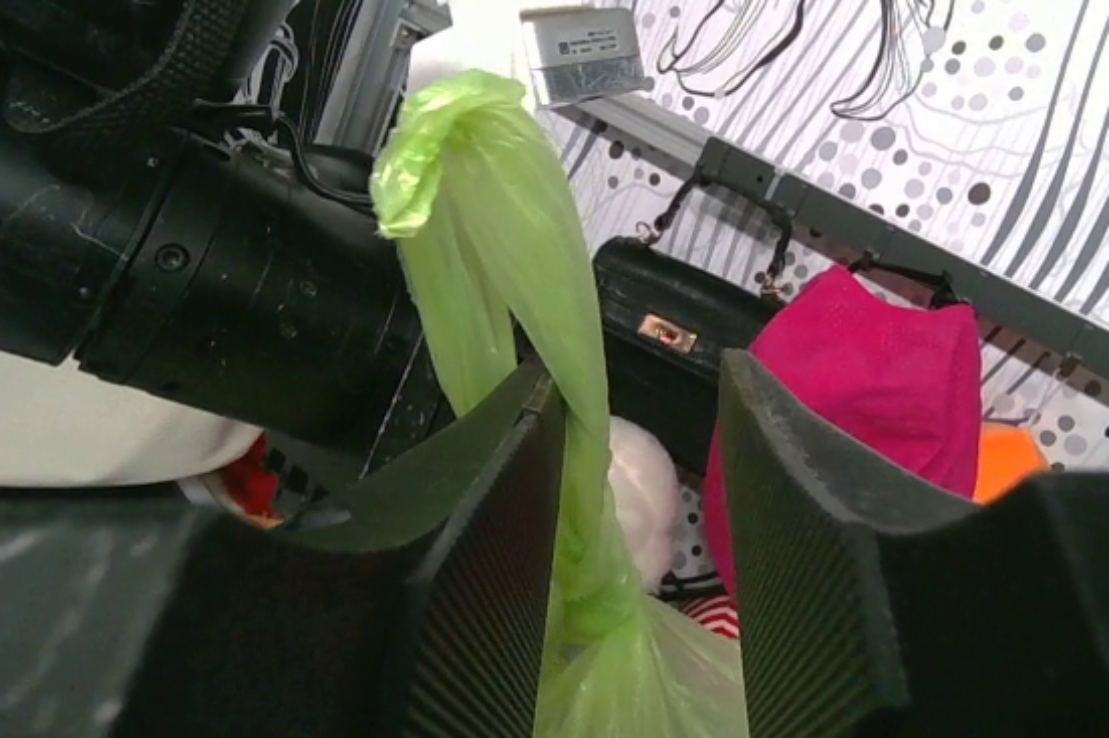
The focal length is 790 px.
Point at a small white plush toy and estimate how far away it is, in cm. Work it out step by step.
Pixel: (645, 477)
Opposite edges: (630, 423), (665, 572)
Size in pixels = sqrt((665 - 630)^2 + (572 - 423)^2) = 153 px
Real size ≈ 11.3 cm
Distance = focal length * real size / size in pixels = 790 * 11.3 / 153 = 58.3 cm
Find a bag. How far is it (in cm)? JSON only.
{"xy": [671, 316], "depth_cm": 59.6}
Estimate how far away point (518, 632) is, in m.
0.100
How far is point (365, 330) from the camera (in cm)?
18.4
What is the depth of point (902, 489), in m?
0.080
